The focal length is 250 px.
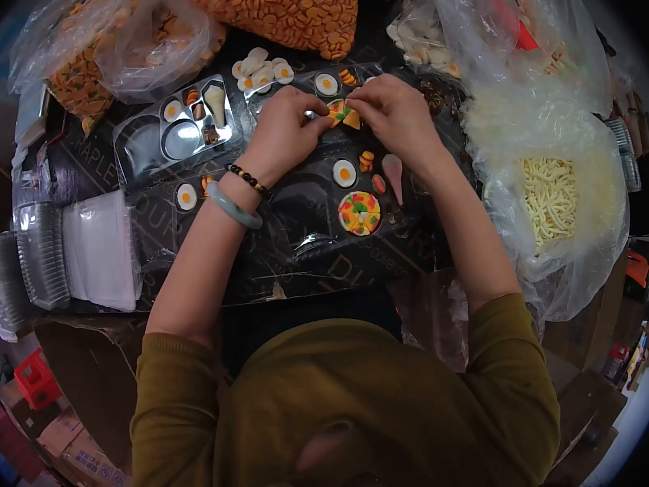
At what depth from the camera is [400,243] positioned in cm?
34.6

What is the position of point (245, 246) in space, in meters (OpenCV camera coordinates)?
(-0.107, 0.004, 0.324)

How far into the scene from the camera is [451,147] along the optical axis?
33.6 cm

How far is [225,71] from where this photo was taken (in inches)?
11.20

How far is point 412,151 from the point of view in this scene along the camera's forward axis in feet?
0.734

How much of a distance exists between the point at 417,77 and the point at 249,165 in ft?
1.022

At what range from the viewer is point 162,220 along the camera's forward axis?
0.305 metres

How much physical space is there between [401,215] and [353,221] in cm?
7.3

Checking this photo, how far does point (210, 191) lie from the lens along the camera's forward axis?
21.8cm

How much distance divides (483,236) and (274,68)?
13.82 inches

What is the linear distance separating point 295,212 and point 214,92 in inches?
8.11

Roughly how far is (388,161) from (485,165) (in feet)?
0.554

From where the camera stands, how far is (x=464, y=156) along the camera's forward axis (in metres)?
0.339

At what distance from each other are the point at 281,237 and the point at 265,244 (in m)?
0.024

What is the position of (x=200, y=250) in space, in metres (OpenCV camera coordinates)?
(-0.114, 0.007, 0.209)

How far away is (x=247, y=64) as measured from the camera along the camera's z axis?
10.70 inches

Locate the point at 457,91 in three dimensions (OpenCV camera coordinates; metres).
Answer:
(0.226, -0.253, 0.314)

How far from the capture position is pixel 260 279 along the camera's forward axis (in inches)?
13.07
